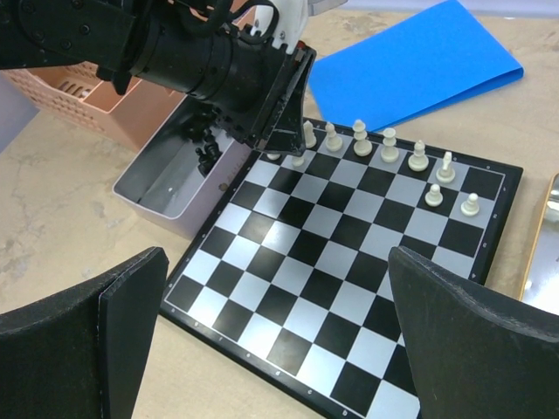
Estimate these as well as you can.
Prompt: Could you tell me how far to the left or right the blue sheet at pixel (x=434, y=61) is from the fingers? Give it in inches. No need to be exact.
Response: Lining my fingers up with the blue sheet at pixel (x=434, y=61) takes a sideways move of 8 in right.

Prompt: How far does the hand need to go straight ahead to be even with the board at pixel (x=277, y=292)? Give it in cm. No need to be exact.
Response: Only counting the approach direction, the board at pixel (x=277, y=292) is forward of the fingertip plane by 9 cm.

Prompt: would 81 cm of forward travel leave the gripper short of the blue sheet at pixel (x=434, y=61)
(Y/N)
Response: N

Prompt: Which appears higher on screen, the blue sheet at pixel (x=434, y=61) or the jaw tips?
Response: The blue sheet at pixel (x=434, y=61) is higher in the image.

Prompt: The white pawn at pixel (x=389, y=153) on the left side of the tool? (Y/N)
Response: N

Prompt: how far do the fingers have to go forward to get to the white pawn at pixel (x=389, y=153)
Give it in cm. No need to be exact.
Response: The axial distance from the jaws to the white pawn at pixel (x=389, y=153) is 22 cm.

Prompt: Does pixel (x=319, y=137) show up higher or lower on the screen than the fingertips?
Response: In the picture, pixel (x=319, y=137) appears higher than the fingertips.

